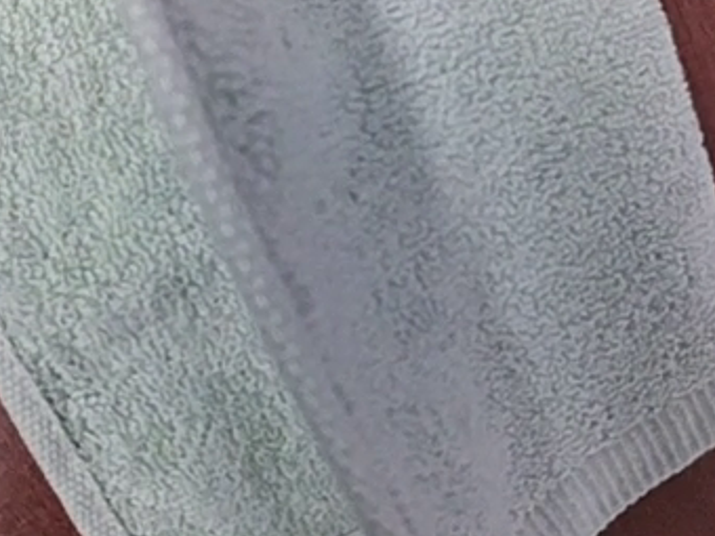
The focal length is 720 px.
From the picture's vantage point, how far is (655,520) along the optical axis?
0.15 meters

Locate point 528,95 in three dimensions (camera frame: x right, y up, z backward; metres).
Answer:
(0.031, 0.032, -0.126)

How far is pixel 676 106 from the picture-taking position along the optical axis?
13.4 cm

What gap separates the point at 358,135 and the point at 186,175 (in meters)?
0.03

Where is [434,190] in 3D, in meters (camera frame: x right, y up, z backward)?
(0.013, 0.013, -0.122)

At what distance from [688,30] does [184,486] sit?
132mm

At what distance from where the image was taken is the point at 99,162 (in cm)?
10.4

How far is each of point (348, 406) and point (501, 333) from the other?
0.04 meters

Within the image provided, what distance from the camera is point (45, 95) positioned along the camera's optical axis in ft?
0.33

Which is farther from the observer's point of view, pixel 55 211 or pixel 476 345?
pixel 476 345

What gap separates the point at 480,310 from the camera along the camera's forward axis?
0.13 meters

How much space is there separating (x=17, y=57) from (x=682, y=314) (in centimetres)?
13.6

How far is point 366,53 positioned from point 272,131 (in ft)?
0.07

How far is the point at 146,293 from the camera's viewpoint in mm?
107

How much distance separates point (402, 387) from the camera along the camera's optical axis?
11.9 cm

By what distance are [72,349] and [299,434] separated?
40mm

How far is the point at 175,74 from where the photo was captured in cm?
10.0

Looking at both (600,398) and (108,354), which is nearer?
(108,354)

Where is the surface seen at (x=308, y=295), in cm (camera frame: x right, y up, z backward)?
(-0.8, -0.4, -11.0)

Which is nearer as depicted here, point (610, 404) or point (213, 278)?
point (213, 278)

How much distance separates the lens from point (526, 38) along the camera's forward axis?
0.12m
